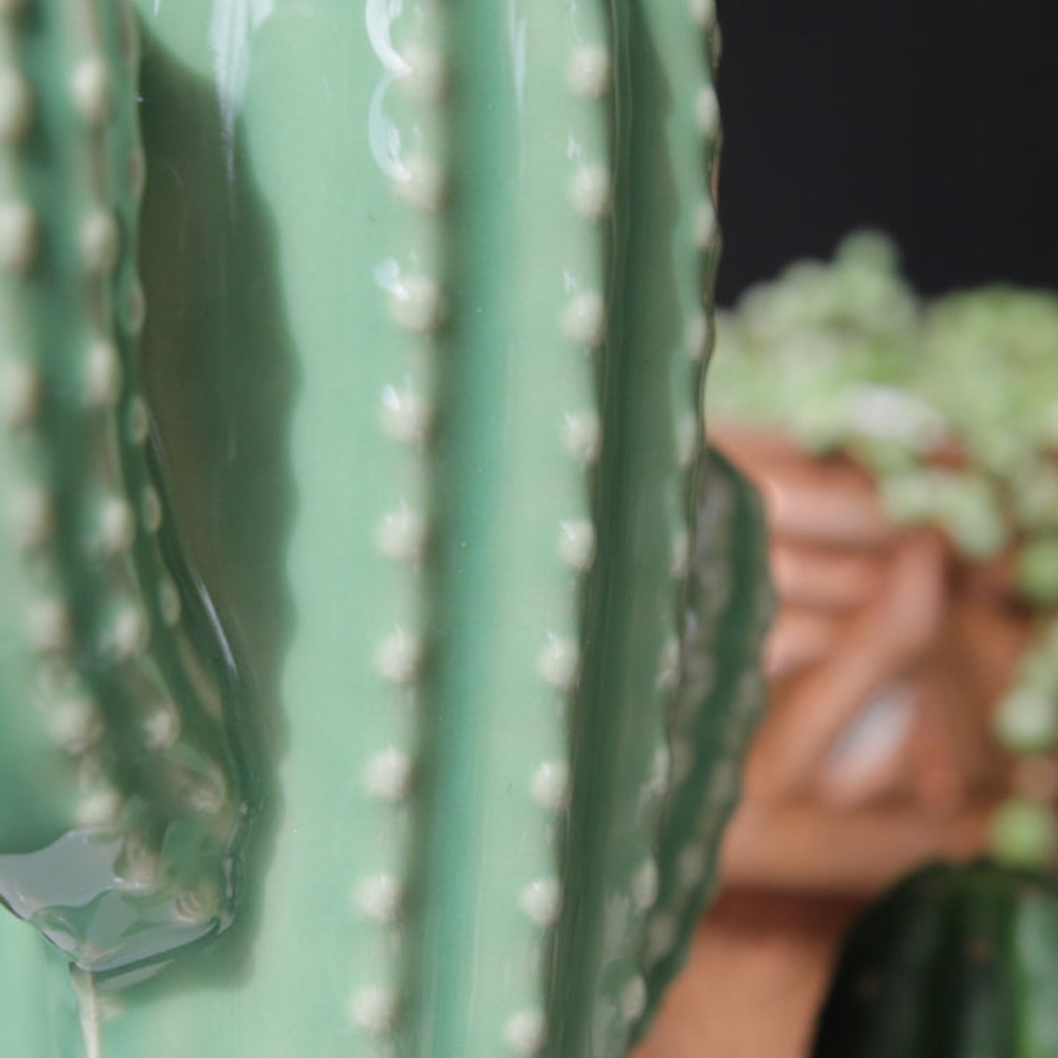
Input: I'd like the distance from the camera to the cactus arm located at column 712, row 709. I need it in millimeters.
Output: 361
